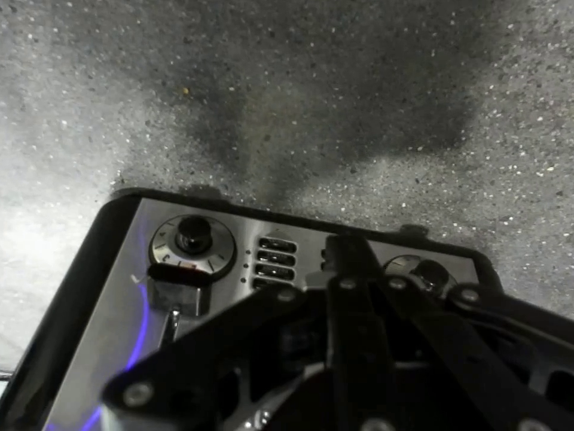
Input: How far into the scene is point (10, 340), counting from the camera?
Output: 19.4 inches
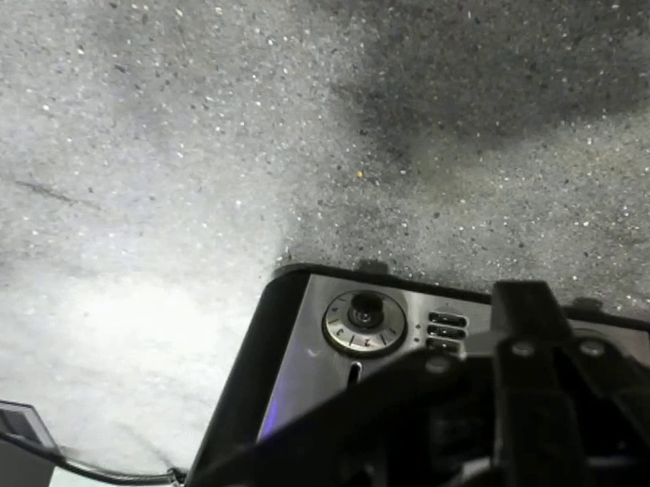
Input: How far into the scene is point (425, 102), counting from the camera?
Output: 12.4 inches
